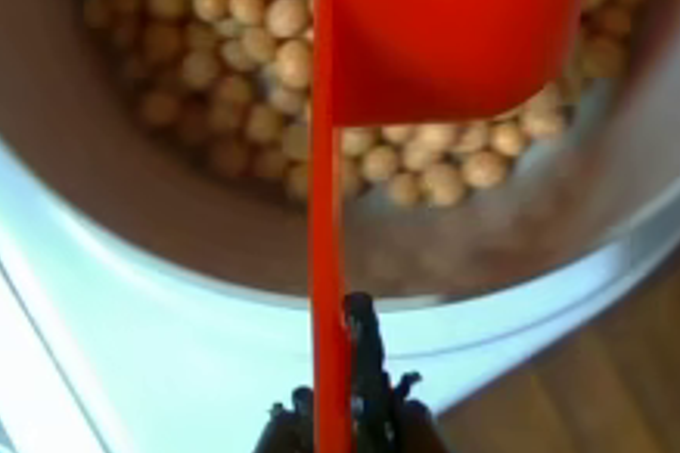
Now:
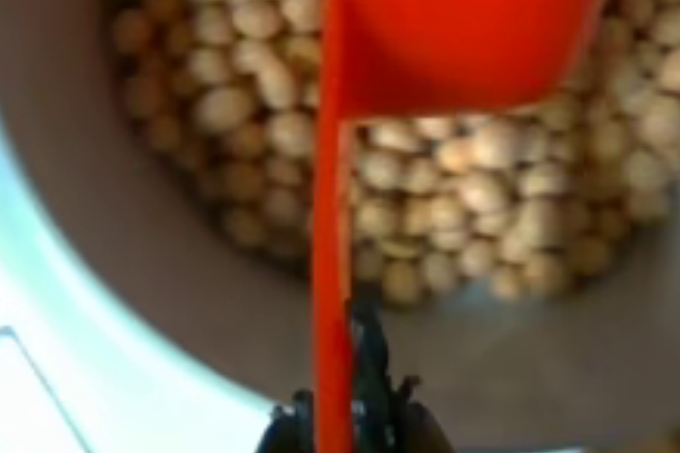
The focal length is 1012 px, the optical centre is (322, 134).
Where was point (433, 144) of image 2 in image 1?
hidden
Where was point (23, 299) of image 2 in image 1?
out of view
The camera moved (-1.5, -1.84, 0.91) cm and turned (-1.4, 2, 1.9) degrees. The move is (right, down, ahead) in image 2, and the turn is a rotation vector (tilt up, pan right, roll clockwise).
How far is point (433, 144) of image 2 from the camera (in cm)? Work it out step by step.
Match in image 1: hidden, so can't triangulate
Depth ≈ 14.9 cm
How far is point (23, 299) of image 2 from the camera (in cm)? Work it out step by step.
Match in image 1: out of view, so can't triangulate
Depth ≈ 17.6 cm
